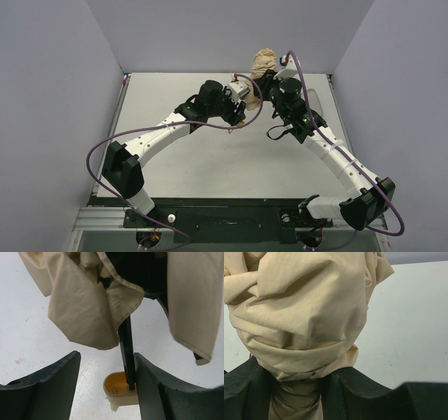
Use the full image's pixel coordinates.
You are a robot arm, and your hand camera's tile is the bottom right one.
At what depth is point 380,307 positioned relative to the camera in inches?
21.72

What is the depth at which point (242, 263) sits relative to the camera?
0.08 meters

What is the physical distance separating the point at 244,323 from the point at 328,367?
4.1 centimetres

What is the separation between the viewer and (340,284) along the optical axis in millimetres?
78

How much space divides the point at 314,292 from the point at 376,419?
0.147 ft

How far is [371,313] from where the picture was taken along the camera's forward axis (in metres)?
0.55

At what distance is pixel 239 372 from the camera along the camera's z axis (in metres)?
0.09

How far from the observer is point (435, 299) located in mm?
529

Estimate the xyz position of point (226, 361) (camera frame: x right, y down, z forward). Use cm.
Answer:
(-30.5, 7.2, 57.9)

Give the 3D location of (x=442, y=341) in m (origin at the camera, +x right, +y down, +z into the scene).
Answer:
(0.213, 0.009, 0.485)

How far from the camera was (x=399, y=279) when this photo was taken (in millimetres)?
574

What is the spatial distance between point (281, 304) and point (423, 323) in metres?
0.48

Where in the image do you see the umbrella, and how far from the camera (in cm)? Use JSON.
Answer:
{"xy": [300, 291], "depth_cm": 7.8}

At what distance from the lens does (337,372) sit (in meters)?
0.10

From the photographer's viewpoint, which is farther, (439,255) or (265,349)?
(439,255)

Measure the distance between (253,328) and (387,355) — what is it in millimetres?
435

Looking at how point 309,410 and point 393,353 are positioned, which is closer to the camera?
point 309,410
